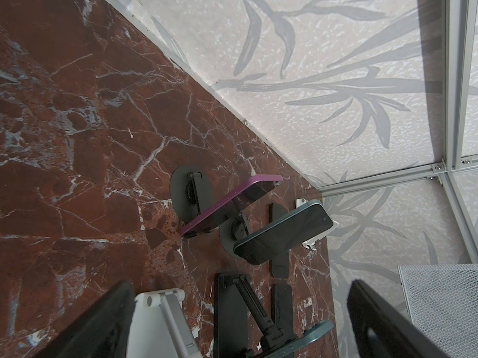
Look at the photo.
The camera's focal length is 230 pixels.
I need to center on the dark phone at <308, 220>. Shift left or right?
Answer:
right
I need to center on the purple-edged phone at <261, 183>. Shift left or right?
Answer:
right
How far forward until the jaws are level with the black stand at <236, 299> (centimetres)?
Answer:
about 18.0 centimetres
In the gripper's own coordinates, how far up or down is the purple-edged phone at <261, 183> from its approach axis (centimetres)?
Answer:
down by 5.0 centimetres
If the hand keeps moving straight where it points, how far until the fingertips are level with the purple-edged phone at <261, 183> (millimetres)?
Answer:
about 162 millimetres
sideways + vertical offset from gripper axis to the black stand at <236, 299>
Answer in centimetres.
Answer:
left by 0.4 centimetres / down by 26.5 centimetres
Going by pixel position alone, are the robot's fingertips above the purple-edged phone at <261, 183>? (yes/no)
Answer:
no
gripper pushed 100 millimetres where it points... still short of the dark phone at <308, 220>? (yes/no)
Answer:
yes
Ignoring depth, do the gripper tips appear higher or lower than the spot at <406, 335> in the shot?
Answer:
higher
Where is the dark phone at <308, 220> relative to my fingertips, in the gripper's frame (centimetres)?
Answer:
right by 9.9 centimetres / down by 13.3 centimetres / forward by 20.1 centimetres
